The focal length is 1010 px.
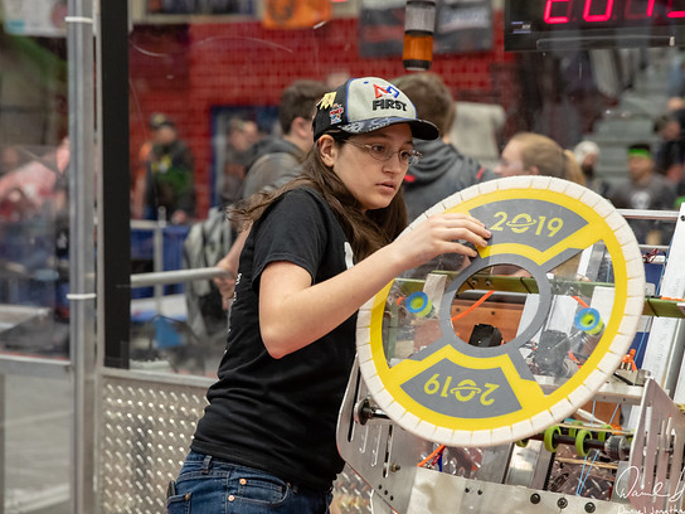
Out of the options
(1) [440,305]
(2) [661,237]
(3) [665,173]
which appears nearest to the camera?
(1) [440,305]

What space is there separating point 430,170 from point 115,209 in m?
1.30

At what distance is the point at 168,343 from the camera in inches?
172

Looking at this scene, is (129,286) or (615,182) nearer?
(129,286)

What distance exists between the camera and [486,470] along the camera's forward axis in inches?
86.1

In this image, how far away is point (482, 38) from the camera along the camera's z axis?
4.63m

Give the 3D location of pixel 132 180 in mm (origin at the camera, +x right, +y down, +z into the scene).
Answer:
(-901, -327, 4353)

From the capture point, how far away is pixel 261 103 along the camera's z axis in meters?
5.11

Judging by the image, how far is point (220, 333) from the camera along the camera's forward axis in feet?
15.0

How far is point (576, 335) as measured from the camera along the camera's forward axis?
180cm

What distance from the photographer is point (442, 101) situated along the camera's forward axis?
4108 mm

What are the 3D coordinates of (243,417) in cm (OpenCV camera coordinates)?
(-20, 33, 206)

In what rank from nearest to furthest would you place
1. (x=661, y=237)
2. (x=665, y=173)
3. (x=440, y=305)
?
(x=440, y=305)
(x=661, y=237)
(x=665, y=173)

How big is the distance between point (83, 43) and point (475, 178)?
5.38ft

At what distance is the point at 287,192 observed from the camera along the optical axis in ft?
6.57

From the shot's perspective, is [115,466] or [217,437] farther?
[115,466]

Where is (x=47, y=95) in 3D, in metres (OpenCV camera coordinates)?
(-1.23, -0.67, 4.23)

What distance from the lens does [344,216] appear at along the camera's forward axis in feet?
6.77

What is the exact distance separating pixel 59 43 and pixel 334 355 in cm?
255

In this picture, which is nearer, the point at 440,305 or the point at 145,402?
the point at 440,305

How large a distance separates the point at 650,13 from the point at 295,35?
166cm

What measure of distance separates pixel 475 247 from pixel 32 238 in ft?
9.30

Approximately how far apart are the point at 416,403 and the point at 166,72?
3.24 m
